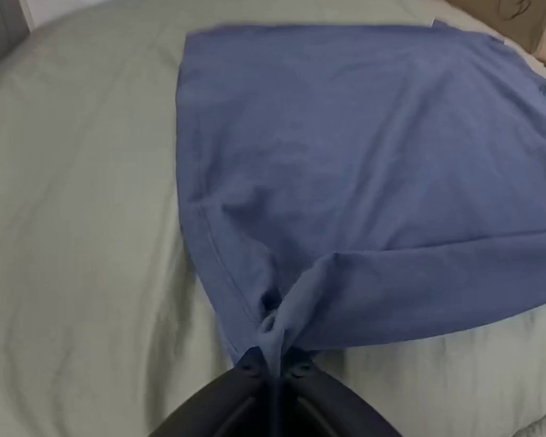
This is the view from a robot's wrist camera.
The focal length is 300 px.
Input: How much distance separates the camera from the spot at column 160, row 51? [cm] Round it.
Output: Close to 37 cm.
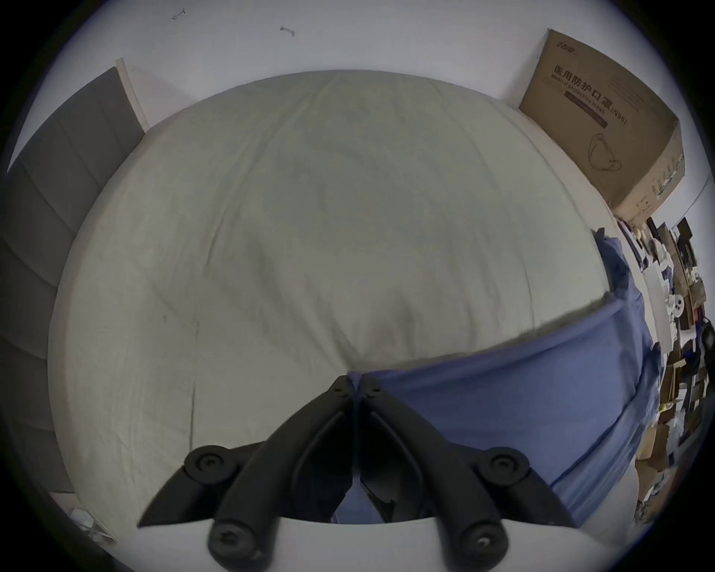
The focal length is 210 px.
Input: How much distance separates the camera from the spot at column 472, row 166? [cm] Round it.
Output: Close to 21 cm.
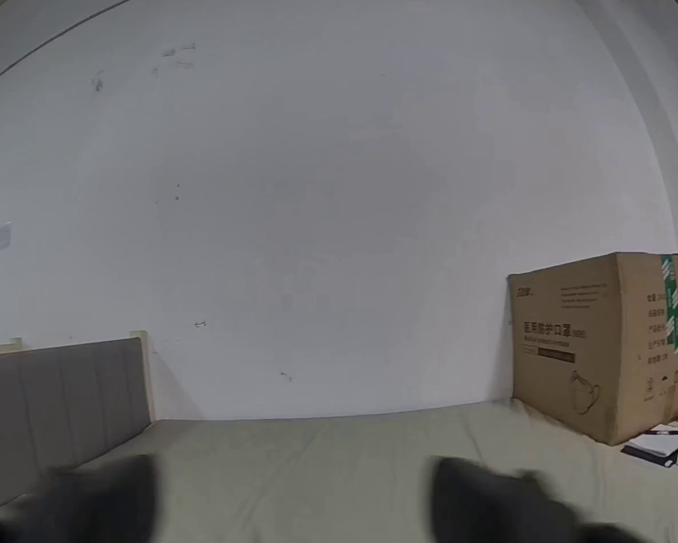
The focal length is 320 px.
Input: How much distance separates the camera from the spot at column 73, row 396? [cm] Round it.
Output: Close to 67 cm.
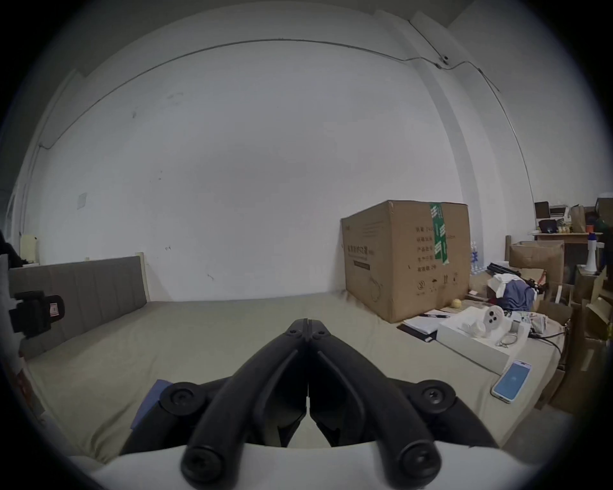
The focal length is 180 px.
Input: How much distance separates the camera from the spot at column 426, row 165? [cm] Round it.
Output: Close to 137 cm.
